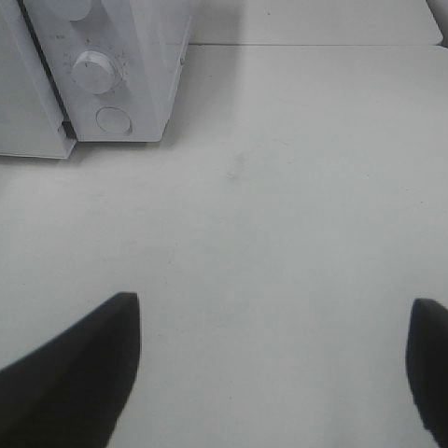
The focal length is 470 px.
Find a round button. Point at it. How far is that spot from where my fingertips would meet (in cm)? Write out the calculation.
Where the fingertips would meet: pixel (279, 327), depth ≈ 12.0 cm
Round button: pixel (95, 74), depth ≈ 44.1 cm
Ahead = object depth − fingertip depth = 44.1 − 12.0 = 32.1 cm
Right of the fingertips ≈ -17.2 cm
Down from the fingertips ≈ -15.6 cm
Total distance = √(ahead² + right² + down²) = √(32.1² + (-17.2)² + (-15.6)²) = 39.6 cm
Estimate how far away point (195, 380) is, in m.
0.359
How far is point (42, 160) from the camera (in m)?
0.524
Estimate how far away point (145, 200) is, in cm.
48.4
